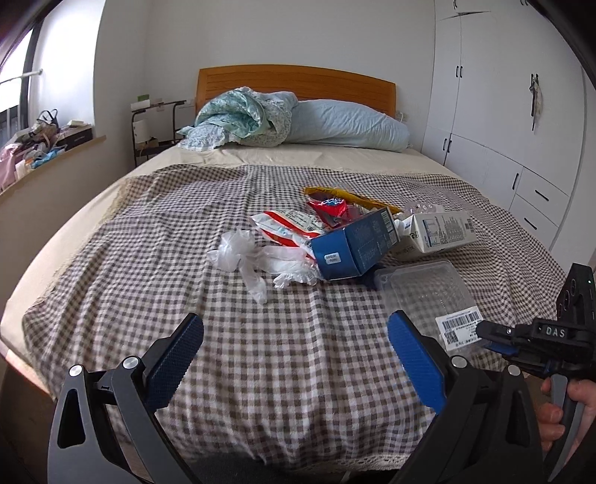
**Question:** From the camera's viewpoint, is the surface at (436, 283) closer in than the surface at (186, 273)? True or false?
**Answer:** true

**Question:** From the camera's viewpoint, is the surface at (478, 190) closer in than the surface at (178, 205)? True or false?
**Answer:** false

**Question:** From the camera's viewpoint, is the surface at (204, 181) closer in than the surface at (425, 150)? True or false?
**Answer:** true

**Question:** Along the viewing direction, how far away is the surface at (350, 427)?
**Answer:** The depth is 16.8 cm.

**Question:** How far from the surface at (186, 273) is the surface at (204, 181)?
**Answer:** They're about 39.0 cm apart.

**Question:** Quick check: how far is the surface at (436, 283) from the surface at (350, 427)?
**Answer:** About 18.9 cm, straight-line.

